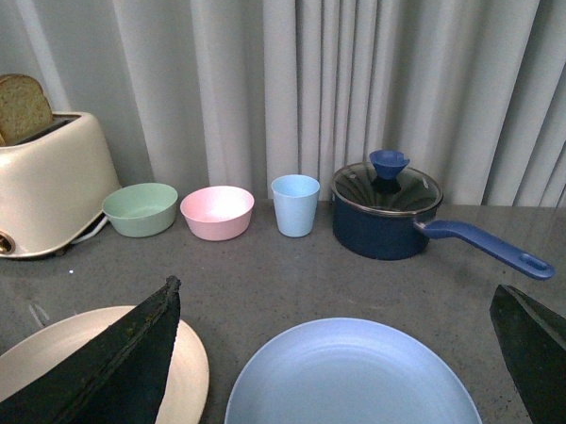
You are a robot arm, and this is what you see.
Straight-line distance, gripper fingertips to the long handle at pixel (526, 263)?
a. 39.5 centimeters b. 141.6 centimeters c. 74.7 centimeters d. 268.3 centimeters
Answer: a
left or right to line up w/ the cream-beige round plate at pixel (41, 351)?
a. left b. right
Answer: a
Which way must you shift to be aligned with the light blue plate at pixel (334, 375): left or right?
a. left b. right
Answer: b
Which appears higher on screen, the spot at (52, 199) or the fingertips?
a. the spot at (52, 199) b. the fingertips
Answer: a
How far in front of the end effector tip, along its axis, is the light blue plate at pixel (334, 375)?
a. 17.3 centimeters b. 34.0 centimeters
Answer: a
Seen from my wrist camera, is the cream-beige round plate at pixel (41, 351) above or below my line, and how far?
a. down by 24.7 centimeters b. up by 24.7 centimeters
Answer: a
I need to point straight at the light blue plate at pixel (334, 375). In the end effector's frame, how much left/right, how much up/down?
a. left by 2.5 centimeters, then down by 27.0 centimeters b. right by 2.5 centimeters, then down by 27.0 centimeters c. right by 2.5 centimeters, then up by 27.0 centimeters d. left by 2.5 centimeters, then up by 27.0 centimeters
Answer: b
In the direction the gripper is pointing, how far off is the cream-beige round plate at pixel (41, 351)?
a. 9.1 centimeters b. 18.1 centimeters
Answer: b
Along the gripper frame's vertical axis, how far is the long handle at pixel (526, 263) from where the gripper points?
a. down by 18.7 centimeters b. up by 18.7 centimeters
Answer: a
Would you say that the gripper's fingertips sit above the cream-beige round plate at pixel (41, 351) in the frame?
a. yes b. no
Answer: a
